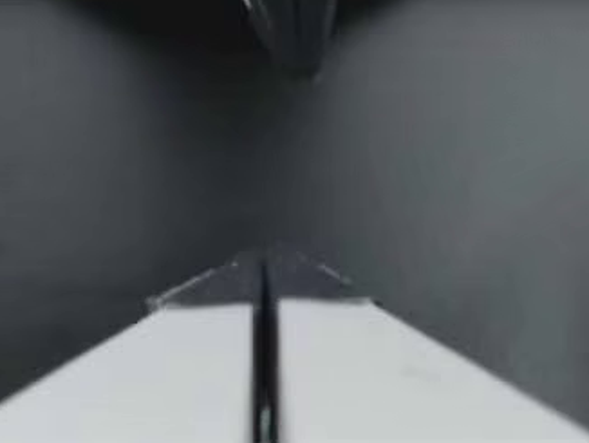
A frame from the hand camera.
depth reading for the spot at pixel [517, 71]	21.0 inches
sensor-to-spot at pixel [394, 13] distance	22.3 inches
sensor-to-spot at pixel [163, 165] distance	19.1 inches
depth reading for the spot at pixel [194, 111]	20.1 inches
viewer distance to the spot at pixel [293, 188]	18.7 inches
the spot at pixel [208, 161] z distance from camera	19.1 inches
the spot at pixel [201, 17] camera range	22.1 inches
